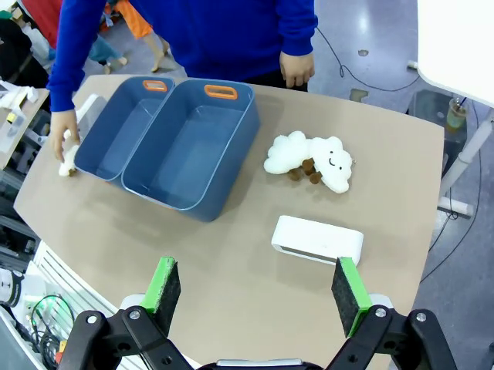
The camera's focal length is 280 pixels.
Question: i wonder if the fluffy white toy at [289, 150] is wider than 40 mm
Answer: Yes

